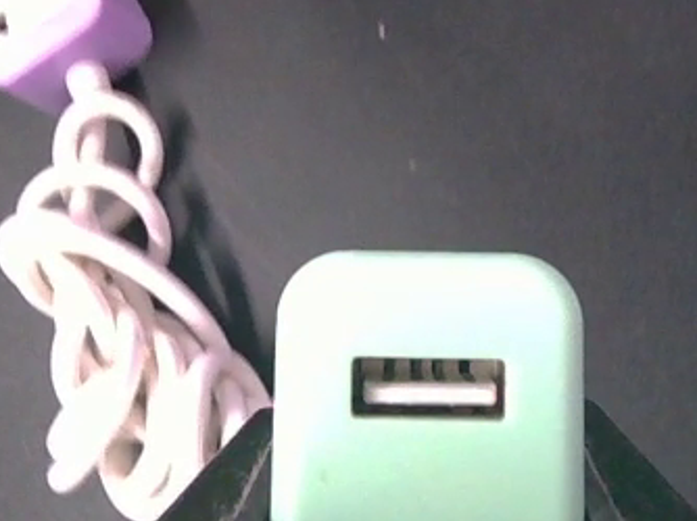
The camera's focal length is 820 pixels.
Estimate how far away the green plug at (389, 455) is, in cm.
6.6
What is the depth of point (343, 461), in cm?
6.5
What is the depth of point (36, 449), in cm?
26.0
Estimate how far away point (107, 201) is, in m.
0.275
